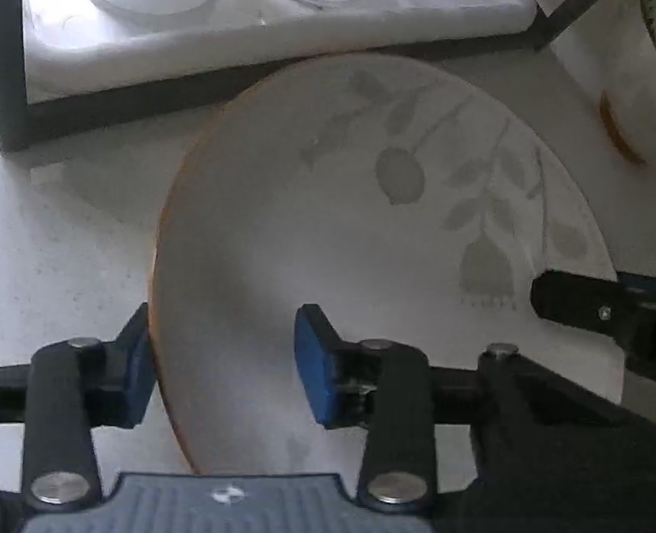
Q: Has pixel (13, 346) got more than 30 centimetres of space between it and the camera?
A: No.
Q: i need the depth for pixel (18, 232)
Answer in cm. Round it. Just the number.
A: 16
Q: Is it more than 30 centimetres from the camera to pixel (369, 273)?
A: No.
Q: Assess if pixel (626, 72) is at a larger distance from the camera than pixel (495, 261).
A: Yes.
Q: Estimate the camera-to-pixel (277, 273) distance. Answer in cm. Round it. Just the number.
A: 18
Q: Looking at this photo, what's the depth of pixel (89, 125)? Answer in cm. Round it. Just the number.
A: 17
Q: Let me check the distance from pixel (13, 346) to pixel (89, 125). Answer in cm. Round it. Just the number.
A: 8
